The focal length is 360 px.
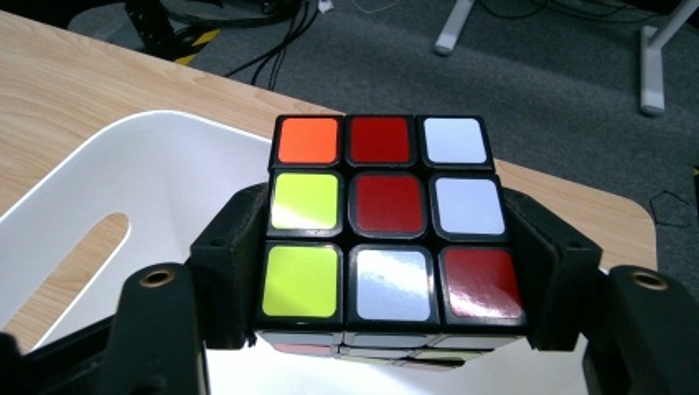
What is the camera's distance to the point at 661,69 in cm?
130.8

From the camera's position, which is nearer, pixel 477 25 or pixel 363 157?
pixel 363 157

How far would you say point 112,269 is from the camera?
20.2 centimetres

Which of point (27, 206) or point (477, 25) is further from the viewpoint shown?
point (477, 25)

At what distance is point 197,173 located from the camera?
0.683 feet

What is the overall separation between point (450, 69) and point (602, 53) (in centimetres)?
62.9

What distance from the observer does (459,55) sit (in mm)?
1371

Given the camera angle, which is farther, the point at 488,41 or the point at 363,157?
the point at 488,41

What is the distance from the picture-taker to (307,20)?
1468mm

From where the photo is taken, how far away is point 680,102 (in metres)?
1.27

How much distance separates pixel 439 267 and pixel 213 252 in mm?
49

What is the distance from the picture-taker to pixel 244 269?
0.244ft

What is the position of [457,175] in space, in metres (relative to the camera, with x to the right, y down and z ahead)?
(0.029, -0.006, 0.094)

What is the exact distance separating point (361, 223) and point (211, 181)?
15.2 cm

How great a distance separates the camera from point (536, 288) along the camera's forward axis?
7.4 cm

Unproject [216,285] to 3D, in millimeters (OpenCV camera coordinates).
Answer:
(-26, 17, 70)

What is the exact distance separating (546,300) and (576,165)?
1260 millimetres

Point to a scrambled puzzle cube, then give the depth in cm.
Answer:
(384, 223), 8.7 cm
